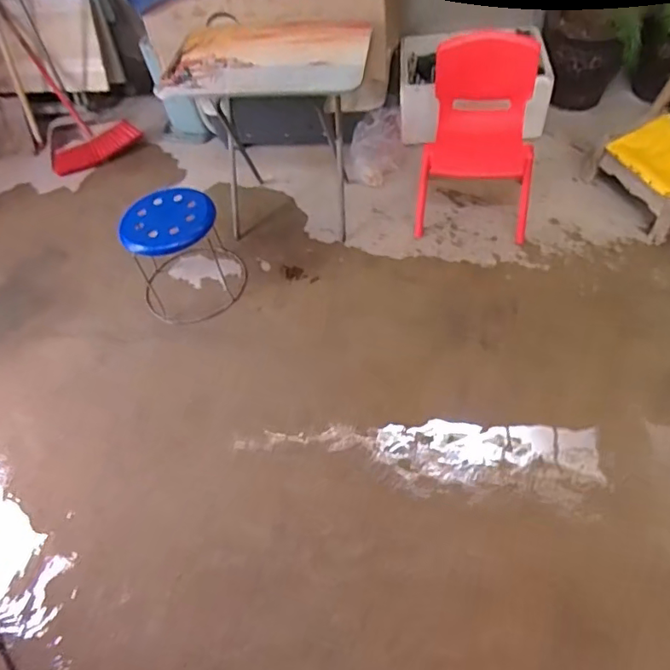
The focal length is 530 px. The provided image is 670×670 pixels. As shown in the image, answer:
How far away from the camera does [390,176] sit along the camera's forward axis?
200.3 cm

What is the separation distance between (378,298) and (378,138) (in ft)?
2.17

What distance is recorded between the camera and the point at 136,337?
1581mm

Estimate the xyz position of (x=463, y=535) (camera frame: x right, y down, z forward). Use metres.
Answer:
(0.283, 0.443, 1.180)

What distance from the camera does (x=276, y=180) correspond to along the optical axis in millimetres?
2112

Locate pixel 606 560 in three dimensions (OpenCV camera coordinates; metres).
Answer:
(0.561, 0.466, 1.105)

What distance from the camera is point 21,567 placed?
4.055 feet

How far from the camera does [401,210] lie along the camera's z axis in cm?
206.6

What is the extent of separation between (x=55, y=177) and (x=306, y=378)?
1.39 metres

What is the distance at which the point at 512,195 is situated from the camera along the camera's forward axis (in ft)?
5.89

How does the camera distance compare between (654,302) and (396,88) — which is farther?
(396,88)

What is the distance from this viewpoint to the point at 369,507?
4.066 ft

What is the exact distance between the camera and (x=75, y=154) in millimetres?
2151

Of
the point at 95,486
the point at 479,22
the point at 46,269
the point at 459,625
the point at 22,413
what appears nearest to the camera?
the point at 459,625

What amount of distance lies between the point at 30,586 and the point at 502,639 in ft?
3.41

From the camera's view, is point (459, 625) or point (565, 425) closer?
point (459, 625)

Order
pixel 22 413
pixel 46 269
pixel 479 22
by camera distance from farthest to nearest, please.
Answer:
1. pixel 479 22
2. pixel 46 269
3. pixel 22 413

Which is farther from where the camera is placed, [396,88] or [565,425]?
[396,88]

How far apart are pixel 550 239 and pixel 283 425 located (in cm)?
105.6

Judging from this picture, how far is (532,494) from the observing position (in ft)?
4.04

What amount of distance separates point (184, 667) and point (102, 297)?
4.106 ft

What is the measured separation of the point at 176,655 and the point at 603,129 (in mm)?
2147

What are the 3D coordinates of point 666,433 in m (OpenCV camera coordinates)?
(0.805, 0.239, 1.299)
